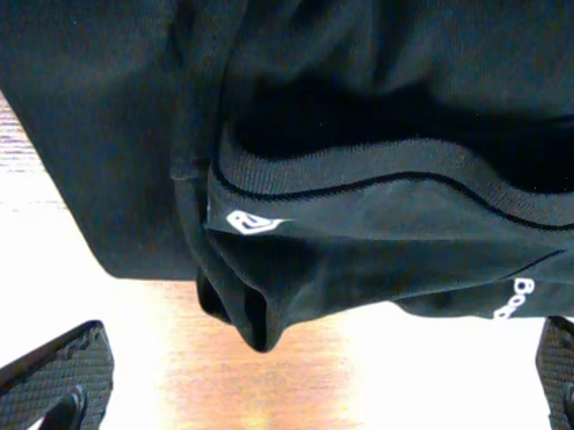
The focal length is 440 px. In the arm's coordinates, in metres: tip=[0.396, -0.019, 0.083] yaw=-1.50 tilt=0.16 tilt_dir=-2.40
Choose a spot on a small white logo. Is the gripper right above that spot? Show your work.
Small white logo: pixel (250, 224)
Spot straight below the gripper: (309, 200)
Gap right in the image ≈ -0.020 m
Gap up in the image ≈ -0.014 m
Image right, in the arm's axes = (cos(yaw), sin(yaw)) = (cos(-1.50), sin(-1.50)) = (0.071, -0.997)
Image up, in the arm's axes = (-sin(yaw), cos(yaw)) = (0.997, 0.071)
Move = gap right * image right + gap up * image up = -0.020 * (0.071, -0.997) + (-0.014) * (0.997, 0.071) = (-0.015, 0.019) m
Goal = tip + move = (0.396, -0.019) + (-0.015, 0.019) = (0.381, 0.000) m
Distance to move = sqrt((-0.015)^2 + 0.019^2) = 0.024 m
Lined up (within 0.02 m)? 0.024 >= 0.02, so no
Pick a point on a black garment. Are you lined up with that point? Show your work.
Black garment: pixel (460, 126)
Spot straight below the gripper: (309, 200)
Gap right in the image ≈ 0.060 m
Gap up in the image ≈ 0.008 m
Image right, in the arm's axes = (cos(yaw), sin(yaw)) = (cos(-1.50), sin(-1.50)) = (0.071, -0.997)
Image up, in the arm's axes = (-sin(yaw), cos(yaw)) = (0.997, 0.071)
Move = gap right * image right + gap up * image up = 0.060 * (0.071, -0.997) + 0.008 * (0.997, 0.071) = (0.012, -0.059) m
Goal = tip + move = (0.396, -0.019) + (0.012, -0.059) = (0.408, -0.078) m
Distance to move = sqrt(0.012^2 + (-0.059)^2) = 0.060 m
Lined up (within 0.02 m)? 0.060 >= 0.02, so no
